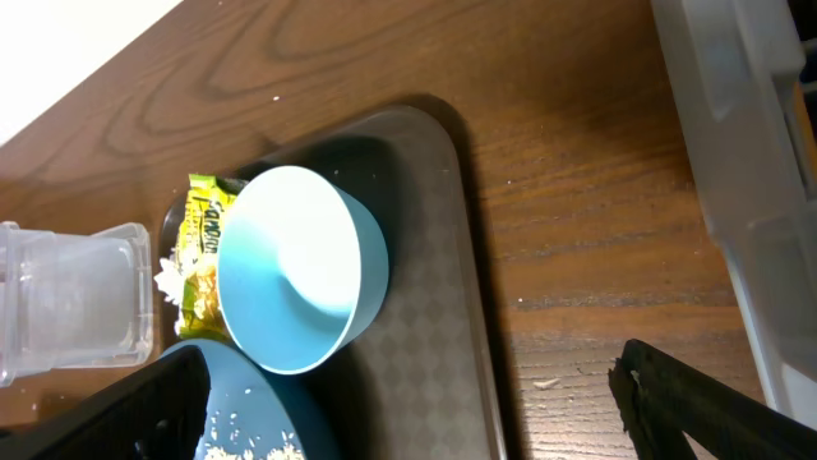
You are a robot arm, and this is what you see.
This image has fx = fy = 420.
How far must the end effector move forward until its tips are level with the brown tray near (404, 389)? -> Estimated 4.4 inches.
In the image seen by the wrist camera, must the arm shift upward or downward to aim at the brown tray near (404, 389)? -> Move the hand down.
